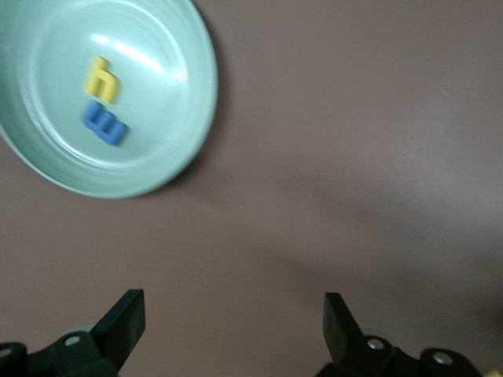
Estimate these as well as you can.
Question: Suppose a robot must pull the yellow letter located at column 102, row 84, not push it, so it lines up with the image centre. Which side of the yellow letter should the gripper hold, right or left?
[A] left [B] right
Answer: [B] right

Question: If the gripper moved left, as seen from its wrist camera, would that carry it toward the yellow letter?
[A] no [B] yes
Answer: [B] yes

